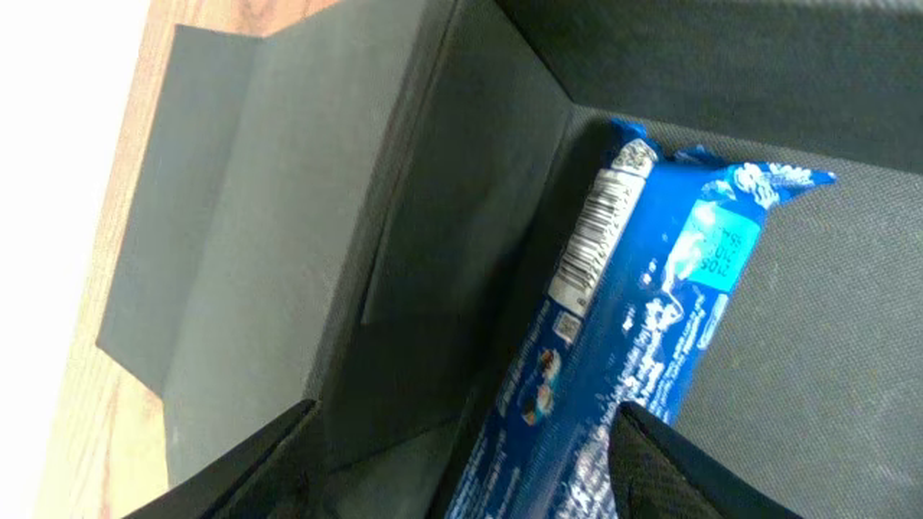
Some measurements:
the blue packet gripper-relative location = 4.8 centimeters to the right; 2.6 centimeters up; 3.3 centimeters forward.
